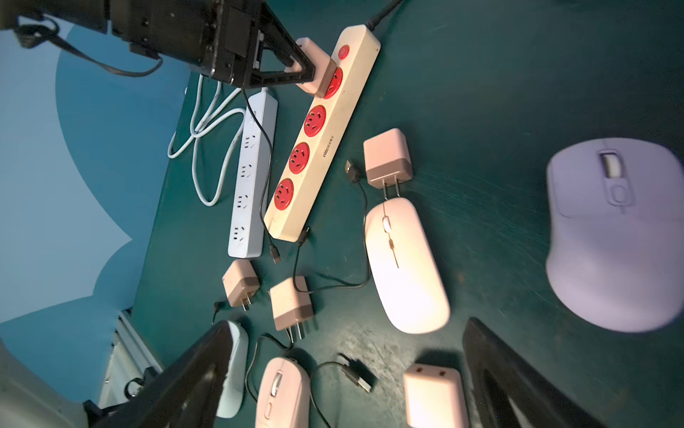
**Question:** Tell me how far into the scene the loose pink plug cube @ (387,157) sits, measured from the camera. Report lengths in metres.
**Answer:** 0.230 m

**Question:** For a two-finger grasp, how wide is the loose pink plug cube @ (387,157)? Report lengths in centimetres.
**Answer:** 4.3 cm

